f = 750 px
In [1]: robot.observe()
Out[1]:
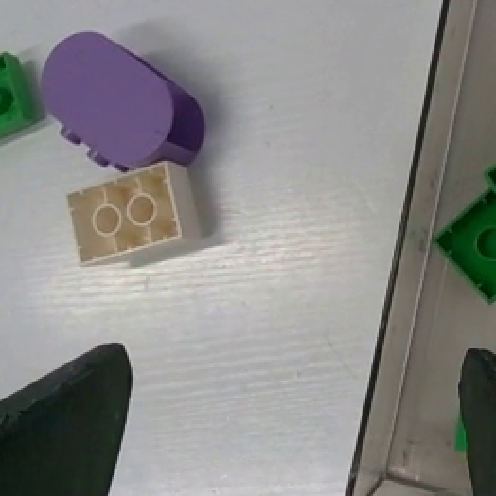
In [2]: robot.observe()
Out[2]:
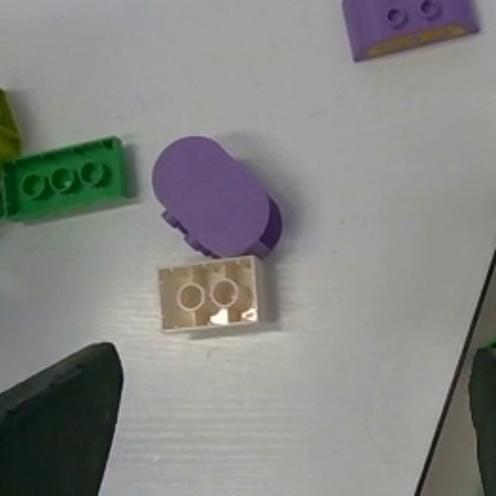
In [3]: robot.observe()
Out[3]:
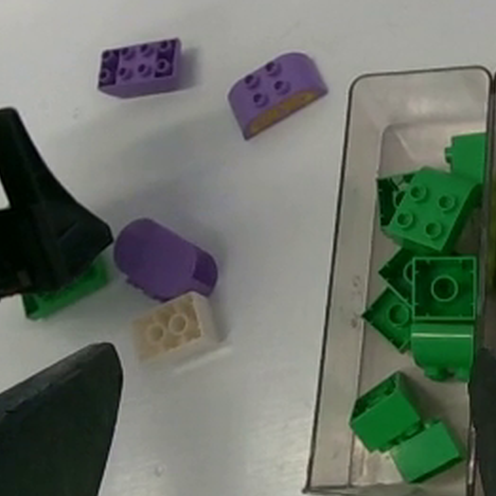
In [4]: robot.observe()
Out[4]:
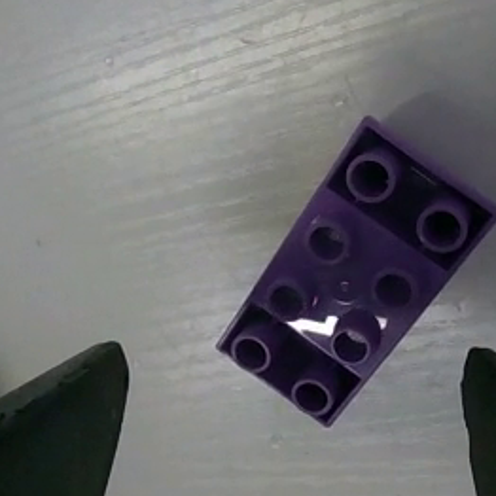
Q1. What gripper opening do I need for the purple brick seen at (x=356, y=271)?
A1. Approximately 3.0 cm

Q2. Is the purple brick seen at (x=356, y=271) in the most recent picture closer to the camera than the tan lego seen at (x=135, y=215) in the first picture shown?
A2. Yes

